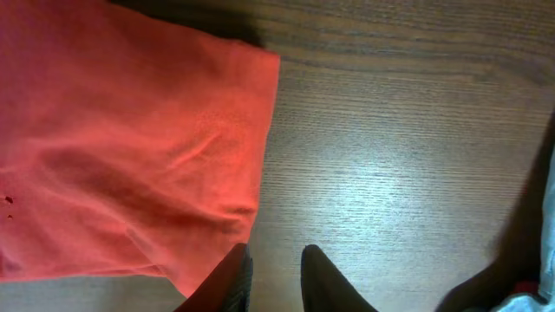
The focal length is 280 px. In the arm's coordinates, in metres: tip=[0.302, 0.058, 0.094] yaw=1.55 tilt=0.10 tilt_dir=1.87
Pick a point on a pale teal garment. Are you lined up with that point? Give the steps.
Pale teal garment: at (525, 299)
Going straight down, the gripper lands at: (261, 152)
Offset right in the image: about 0.220 m
Offset up in the image: about -0.135 m
Image right, in the arm's axes = (cos(yaw), sin(yaw)) = (cos(1.55), sin(1.55)) = (0.021, 1.000)
Image up, in the arm's axes = (-sin(yaw), cos(yaw)) = (-1.000, 0.021)
Move = offset right * image right + offset up * image up = 0.220 * (0.021, 1.000) + (-0.135) * (-1.000, 0.021) = (0.140, 0.217) m
Target = tip + move = (0.302, 0.058) + (0.140, 0.217) = (0.442, 0.275) m
Length of the move = sqrt(0.140^2 + 0.217^2) = 0.258 m
Lined up (within 0.02 m)? 0.258 >= 0.02, so no
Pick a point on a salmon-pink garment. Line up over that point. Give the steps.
Salmon-pink garment: at (137, 95)
Going straight down, the gripper lands at: (261, 152)
Offset right in the image: about -0.068 m
Offset up in the image: about 0.040 m
Image right, in the arm's axes = (cos(yaw), sin(yaw)) = (cos(1.55), sin(1.55)) = (0.021, 1.000)
Image up, in the arm's axes = (-sin(yaw), cos(yaw)) = (-1.000, 0.021)
Move = offset right * image right + offset up * image up = -0.068 * (0.021, 1.000) + 0.040 * (-1.000, 0.021) = (-0.041, -0.067) m
Target = tip + move = (0.302, 0.058) + (-0.041, -0.067) = (0.261, -0.009) m
Length of the move = sqrt((-0.041)^2 + (-0.067)^2) = 0.079 m
Already lined up (within 0.02 m)? 0.079 >= 0.02, so no
